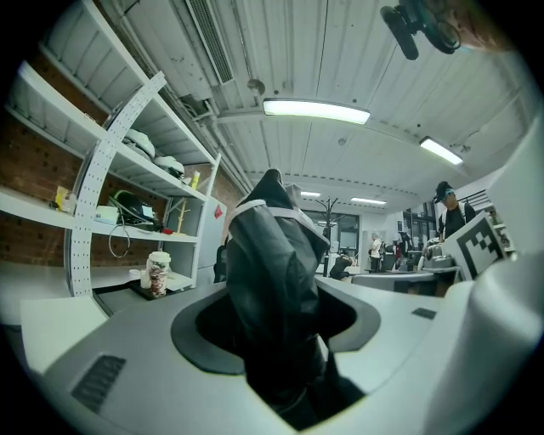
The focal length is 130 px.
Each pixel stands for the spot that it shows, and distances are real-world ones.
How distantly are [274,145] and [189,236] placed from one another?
2152 mm

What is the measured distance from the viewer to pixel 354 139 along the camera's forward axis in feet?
5.891

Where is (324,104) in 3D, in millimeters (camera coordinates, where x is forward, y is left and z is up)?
(1019, -517, 1148)

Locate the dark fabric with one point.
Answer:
(274, 281)

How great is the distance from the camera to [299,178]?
3.226m

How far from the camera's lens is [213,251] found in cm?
151.6

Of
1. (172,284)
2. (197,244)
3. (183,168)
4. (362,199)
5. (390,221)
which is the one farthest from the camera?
(390,221)

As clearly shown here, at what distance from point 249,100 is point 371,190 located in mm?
3509

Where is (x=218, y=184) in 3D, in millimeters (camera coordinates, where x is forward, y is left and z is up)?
(2488, 1155, 635)

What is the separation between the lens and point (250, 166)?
309.0 cm

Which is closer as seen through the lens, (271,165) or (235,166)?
(235,166)

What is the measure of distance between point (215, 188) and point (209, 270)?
1625 mm

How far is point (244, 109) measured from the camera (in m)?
1.501

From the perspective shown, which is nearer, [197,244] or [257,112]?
[197,244]

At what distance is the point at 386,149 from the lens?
1.743 metres

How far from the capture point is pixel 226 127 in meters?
1.907

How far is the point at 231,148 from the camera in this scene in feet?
7.965

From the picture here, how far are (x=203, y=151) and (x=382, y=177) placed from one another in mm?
3773
